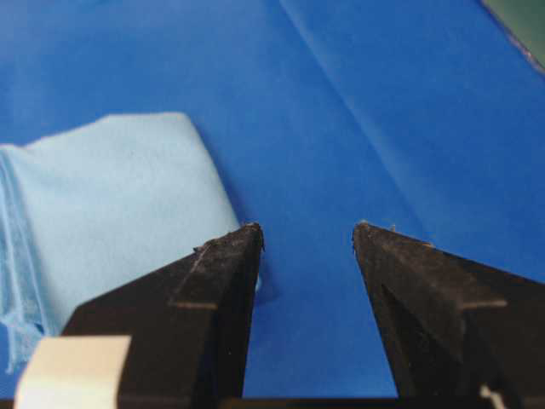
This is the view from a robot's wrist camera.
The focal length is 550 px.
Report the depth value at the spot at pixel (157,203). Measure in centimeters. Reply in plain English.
The camera sees the spot at pixel (157,203) at a depth of 36.1 centimeters.
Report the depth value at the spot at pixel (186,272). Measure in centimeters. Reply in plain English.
The camera sees the spot at pixel (186,272) at a depth of 10.4 centimeters.
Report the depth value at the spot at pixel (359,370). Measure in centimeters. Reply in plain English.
The camera sees the spot at pixel (359,370) at a depth of 31.5 centimeters.
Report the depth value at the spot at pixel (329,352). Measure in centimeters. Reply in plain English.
The camera sees the spot at pixel (329,352) at a depth of 32.1 centimeters.
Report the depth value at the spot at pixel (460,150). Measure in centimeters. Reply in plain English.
The camera sees the spot at pixel (460,150) at a depth of 40.4 centimeters.
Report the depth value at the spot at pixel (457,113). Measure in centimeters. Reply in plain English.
The camera sees the spot at pixel (457,113) at a depth of 42.4 centimeters.
